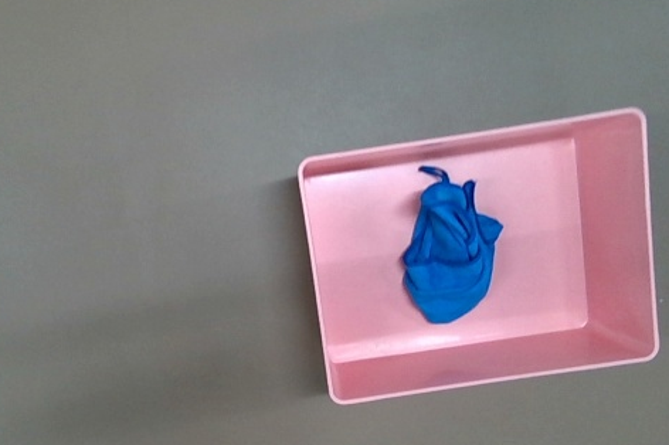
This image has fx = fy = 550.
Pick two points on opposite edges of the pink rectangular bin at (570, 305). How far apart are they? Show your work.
True span ≈ 33.4 cm
Opposite edges: (314, 281), (650, 232)
Span in the image = √((650 − 314)² + (281 − 232)²) = 340 px
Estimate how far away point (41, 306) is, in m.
0.635
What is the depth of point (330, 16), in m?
0.582
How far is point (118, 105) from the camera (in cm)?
60.0
